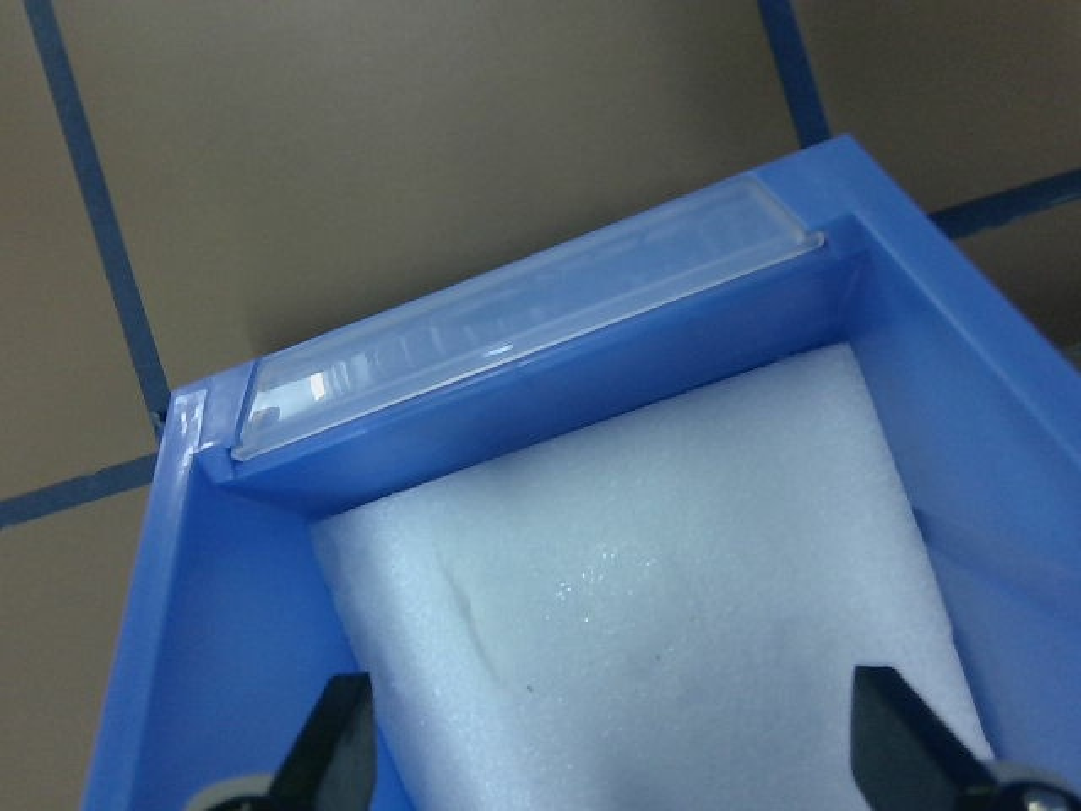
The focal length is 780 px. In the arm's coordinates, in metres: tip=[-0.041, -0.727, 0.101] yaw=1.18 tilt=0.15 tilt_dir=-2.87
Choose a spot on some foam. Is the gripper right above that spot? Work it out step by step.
Foam: pixel (620, 615)
Where the gripper would land: (611, 599)
Offset right in the image ≈ 0.002 m
Offset up in the image ≈ -0.006 m
Image right, in the arm's axes = (cos(yaw), sin(yaw)) = (cos(1.18), sin(1.18)) = (0.381, 0.925)
Image up, in the arm's axes = (-sin(yaw), cos(yaw)) = (-0.925, 0.381)
Move = offset right * image right + offset up * image up = 0.002 * (0.381, 0.925) + (-0.006) * (-0.925, 0.381) = (0.006, 0.000) m
New position = tip + move = (-0.041, -0.727) + (0.006, 0.000) = (-0.035, -0.727) m
Length of the move = sqrt(0.006^2 + 0.000^2) = 0.006 m
Lined up (within 0.02 m)? 0.006 < 0.02, so yes
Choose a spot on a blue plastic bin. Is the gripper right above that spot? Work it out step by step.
Blue plastic bin: pixel (233, 642)
Where the gripper would land: (611, 599)
Offset right in the image ≈ -0.094 m
Offset up in the image ≈ 0.000 m
Image right, in the arm's axes = (cos(yaw), sin(yaw)) = (cos(1.18), sin(1.18)) = (0.381, 0.925)
Image up, in the arm's axes = (-sin(yaw), cos(yaw)) = (-0.925, 0.381)
Move = offset right * image right + offset up * image up = -0.094 * (0.381, 0.925) + 0.000 * (-0.925, 0.381) = (-0.036, -0.087) m
New position = tip + move = (-0.041, -0.727) + (-0.036, -0.087) = (-0.077, -0.814) m
Length of the move = sqrt((-0.036)^2 + (-0.087)^2) = 0.094 m
Lined up (within 0.02 m)? 0.094 >= 0.02, so no
